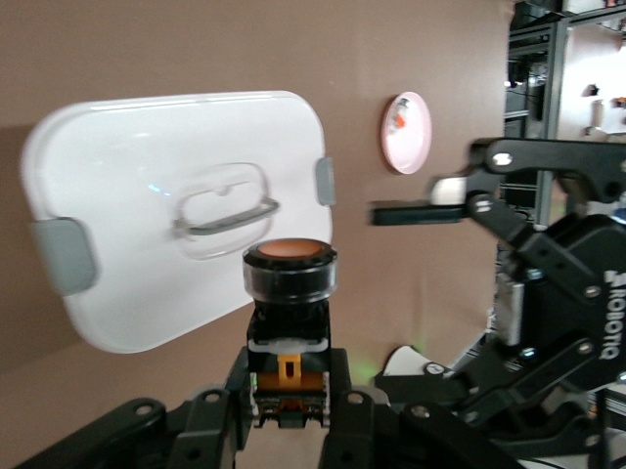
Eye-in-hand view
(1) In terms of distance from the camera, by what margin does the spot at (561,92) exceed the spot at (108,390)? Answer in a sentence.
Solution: Measured from the camera, the spot at (561,92) sits behind the spot at (108,390) by 49.2 inches.
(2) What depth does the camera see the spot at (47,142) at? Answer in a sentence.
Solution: The depth of the spot at (47,142) is 11.5 inches.
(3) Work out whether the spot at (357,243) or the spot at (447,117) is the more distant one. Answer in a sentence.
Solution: From the camera's viewpoint, the farther of the spot at (357,243) and the spot at (447,117) is the spot at (447,117).
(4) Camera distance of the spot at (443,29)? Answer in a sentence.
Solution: The camera is separated from the spot at (443,29) by 37.2 inches.
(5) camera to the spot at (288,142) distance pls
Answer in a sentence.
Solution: The depth at the spot at (288,142) is 18.0 inches.
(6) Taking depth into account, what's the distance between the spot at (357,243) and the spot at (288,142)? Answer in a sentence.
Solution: Taking depth into account, the spot at (357,243) and the spot at (288,142) are 16.2 inches apart.
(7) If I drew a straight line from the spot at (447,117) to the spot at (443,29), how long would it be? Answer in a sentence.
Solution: The distance from the spot at (447,117) to the spot at (443,29) is 8.5 inches.
